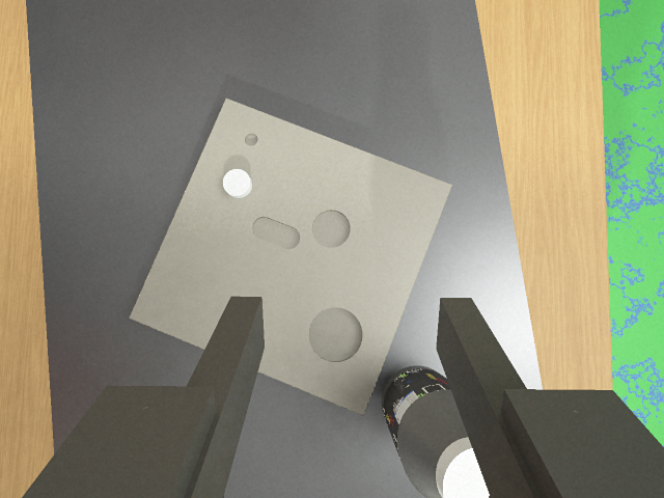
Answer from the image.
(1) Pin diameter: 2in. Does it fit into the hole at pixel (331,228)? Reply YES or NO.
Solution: NO
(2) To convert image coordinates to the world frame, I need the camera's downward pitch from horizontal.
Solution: 84 degrees
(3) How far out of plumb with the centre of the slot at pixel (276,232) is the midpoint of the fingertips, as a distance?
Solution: 3in
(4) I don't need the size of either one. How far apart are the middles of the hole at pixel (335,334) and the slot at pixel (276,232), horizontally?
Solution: 3in
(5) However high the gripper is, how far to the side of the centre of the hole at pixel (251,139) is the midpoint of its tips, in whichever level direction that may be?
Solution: 5in
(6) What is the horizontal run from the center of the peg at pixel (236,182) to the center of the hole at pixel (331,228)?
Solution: 3in
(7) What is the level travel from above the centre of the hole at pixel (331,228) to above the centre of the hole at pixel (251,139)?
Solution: 3in
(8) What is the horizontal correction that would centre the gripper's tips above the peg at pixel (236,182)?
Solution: 4in
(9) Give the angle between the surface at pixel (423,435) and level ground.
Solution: 69 degrees
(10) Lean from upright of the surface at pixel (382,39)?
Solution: 90 degrees
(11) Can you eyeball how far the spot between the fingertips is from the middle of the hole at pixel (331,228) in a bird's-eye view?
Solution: 2in
